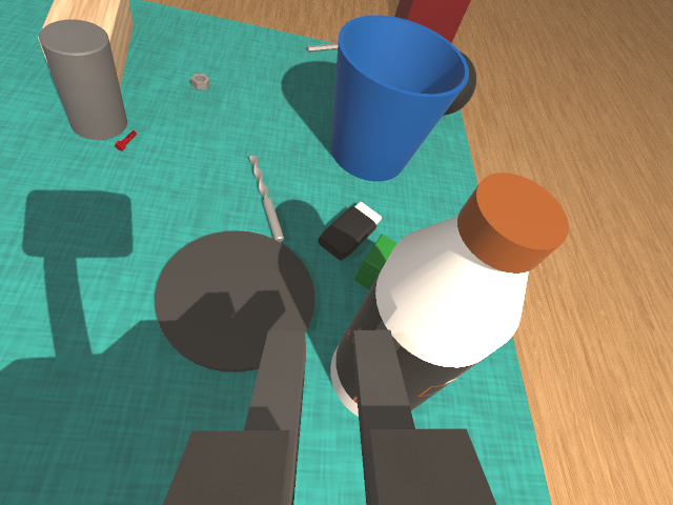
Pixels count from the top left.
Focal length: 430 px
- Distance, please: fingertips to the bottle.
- It measures 5.0 cm.
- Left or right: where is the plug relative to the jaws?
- Right!
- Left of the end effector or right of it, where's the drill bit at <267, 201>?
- Left, I think.
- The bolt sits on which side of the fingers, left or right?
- The bolt? left.
